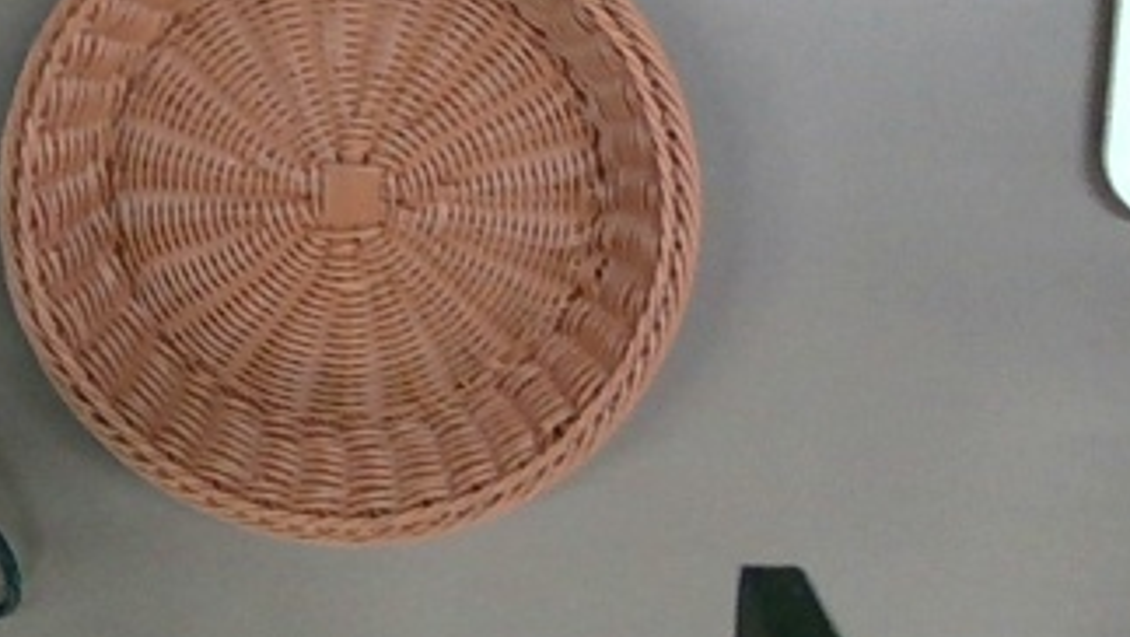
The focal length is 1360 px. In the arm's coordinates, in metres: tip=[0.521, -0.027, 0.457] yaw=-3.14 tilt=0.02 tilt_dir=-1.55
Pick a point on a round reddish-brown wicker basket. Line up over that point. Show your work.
Round reddish-brown wicker basket: at (351, 162)
Going straight down, the gripper lands at: (417, 120)
Gap right in the picture ≈ -0.030 m
Gap up in the picture ≈ -0.018 m
Picture right, in the arm's axes = (cos(yaw), sin(yaw)) = (cos(-3.14), sin(-3.14)) = (-1.000, -0.002)
Picture up, in the arm's axes = (-sin(yaw), cos(yaw)) = (0.002, -1.000)
Move = gap right · picture right + gap up · picture up = -0.030 · (-1.000, -0.002) + (-0.018) · (0.002, -1.000) = (0.030, 0.018) m
Goal = tip + move = (0.521, -0.027) + (0.030, 0.018) = (0.551, -0.009) m
Length of the move = √(0.030² + 0.018²) = 0.035 m
Lined up to begin with (within 0.02 m)? 0.035 ≥ 0.02, so no
